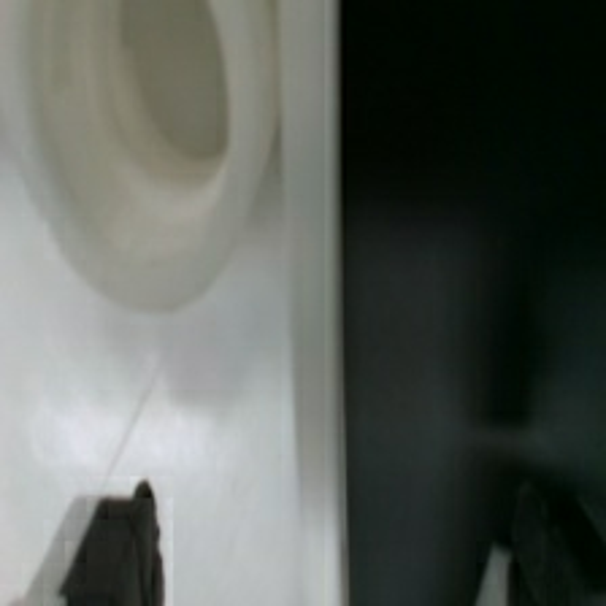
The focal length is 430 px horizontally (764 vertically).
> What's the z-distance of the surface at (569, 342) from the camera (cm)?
about 9.4 cm
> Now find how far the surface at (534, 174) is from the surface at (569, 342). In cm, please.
about 2.4 cm
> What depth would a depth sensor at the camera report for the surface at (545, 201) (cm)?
about 8.8 cm
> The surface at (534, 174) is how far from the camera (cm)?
about 8.7 cm
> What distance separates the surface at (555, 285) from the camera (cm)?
about 9.2 cm
